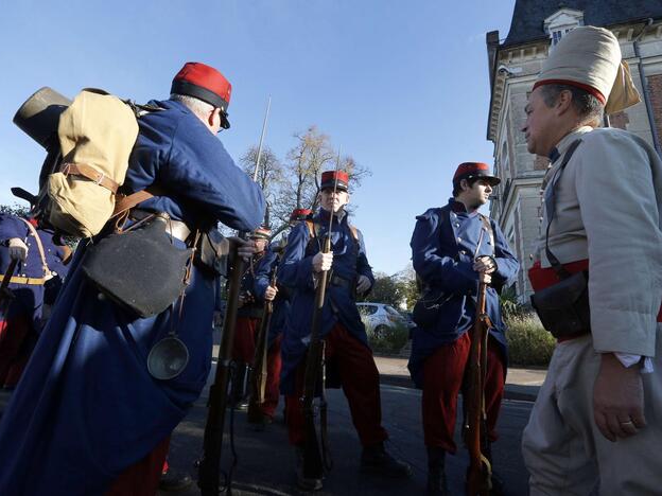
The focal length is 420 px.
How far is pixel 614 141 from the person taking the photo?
4.51ft

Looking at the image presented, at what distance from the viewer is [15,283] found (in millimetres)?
4717

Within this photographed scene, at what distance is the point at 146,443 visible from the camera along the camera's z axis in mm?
1439

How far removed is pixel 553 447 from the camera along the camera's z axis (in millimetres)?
1400

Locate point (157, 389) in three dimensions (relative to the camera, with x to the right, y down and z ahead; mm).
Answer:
(-613, 501, 1490)

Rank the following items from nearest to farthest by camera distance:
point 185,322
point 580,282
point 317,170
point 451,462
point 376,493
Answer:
point 580,282, point 185,322, point 376,493, point 451,462, point 317,170

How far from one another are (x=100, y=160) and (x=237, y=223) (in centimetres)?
54

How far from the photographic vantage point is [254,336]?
535cm

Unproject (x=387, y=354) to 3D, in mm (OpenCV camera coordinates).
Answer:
(1666, 3125, 12221)

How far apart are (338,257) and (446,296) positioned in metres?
0.98

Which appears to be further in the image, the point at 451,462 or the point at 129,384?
the point at 451,462

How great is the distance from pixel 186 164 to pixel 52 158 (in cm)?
57

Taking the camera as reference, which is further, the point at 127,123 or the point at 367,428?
the point at 367,428

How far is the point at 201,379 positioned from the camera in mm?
1650

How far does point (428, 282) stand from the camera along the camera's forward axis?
3.01 meters

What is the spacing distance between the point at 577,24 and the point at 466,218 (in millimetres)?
19046

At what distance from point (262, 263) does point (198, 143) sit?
3.81 meters

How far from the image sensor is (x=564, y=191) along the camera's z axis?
1522mm

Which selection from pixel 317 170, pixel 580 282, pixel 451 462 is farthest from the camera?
pixel 317 170

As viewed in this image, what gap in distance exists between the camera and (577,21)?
17828 mm

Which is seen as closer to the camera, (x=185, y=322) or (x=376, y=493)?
(x=185, y=322)

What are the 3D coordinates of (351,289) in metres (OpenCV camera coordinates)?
(0.17, 0.35, 3.44)

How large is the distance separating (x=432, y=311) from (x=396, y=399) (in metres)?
3.47
